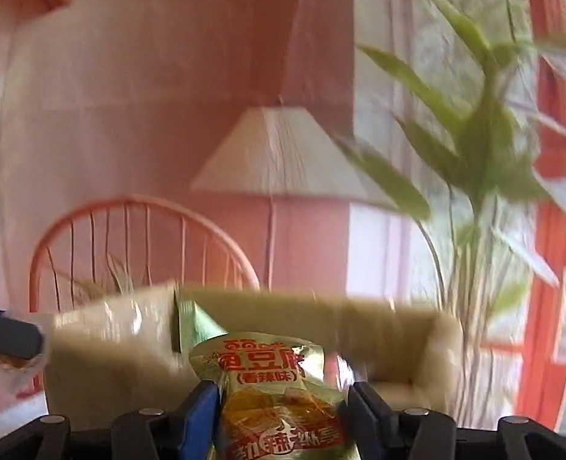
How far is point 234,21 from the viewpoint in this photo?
61.7 cm

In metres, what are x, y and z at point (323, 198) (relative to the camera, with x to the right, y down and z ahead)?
(0.056, -0.043, 0.629)

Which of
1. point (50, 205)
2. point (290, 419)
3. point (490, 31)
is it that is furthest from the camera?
point (50, 205)

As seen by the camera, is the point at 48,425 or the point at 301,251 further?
the point at 301,251

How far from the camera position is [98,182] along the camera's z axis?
25.75 inches

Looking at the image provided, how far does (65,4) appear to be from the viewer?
639mm

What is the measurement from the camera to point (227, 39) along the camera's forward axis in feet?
2.032

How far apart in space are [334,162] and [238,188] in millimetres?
137

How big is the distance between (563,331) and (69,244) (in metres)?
0.793

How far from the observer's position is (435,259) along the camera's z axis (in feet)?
2.043

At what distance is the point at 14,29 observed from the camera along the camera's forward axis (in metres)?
0.653

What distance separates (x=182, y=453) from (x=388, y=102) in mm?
594

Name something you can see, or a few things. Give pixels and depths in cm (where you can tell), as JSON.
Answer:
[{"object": "box", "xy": [413, 357]}, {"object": "tall leafy plant", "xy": [474, 181], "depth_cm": 60.6}]

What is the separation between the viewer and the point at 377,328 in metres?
0.411

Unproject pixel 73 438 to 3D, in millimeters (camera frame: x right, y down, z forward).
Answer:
(-43, 42, 80)

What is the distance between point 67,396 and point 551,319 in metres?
0.656

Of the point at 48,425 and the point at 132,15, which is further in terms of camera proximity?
the point at 132,15

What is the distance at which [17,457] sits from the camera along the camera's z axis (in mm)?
68
